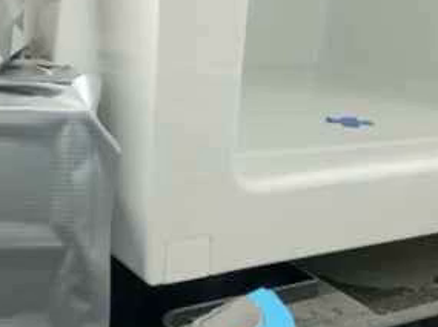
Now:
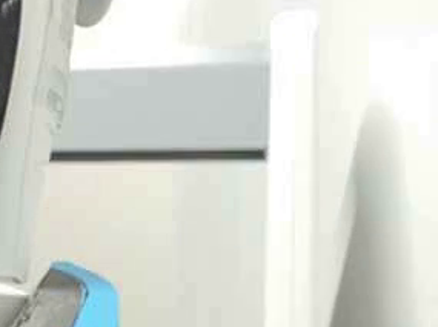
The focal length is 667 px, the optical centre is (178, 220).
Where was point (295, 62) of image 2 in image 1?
out of view
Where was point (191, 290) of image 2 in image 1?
out of view
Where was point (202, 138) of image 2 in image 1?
out of view
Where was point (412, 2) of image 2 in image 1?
out of view
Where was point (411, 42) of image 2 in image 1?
out of view
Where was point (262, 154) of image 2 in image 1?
out of view
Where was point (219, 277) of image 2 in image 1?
out of view
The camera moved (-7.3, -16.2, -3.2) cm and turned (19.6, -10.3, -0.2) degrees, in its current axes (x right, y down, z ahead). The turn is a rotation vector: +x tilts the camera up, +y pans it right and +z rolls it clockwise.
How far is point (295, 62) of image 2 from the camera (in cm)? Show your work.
Same point in image 1: out of view, so can't triangulate
Depth ≈ 27.4 cm
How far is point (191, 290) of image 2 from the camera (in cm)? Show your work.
Same point in image 1: out of view, so can't triangulate
Depth ≈ 51.5 cm
